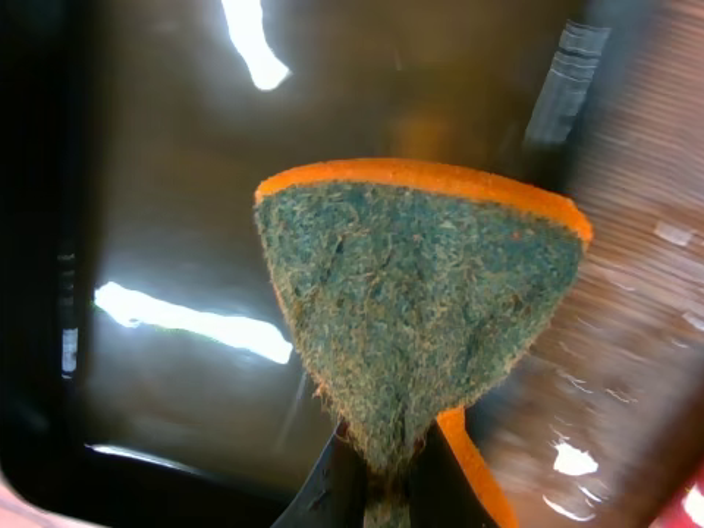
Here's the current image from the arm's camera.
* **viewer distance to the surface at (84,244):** 206 millimetres
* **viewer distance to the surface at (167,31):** 174 millimetres
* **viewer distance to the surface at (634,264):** 172 millimetres
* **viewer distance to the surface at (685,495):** 196 millimetres
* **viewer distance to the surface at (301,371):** 209 millimetres
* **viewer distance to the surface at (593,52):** 152 millimetres
